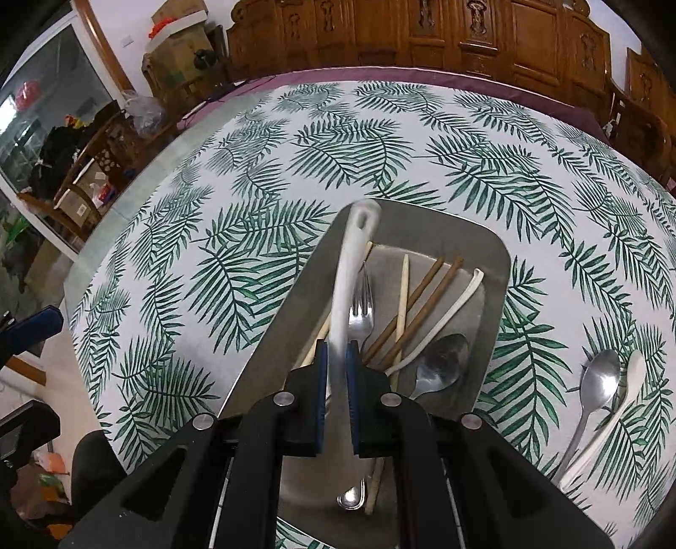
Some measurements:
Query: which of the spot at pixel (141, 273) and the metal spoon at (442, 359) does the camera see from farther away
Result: spot at pixel (141, 273)
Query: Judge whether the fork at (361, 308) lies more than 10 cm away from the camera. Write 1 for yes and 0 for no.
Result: 1
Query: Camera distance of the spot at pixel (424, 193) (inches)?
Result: 9.8
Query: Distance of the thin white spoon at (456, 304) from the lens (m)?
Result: 0.179
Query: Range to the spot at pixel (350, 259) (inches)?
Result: 5.5
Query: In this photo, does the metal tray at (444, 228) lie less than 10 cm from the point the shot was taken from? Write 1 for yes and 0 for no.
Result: 0
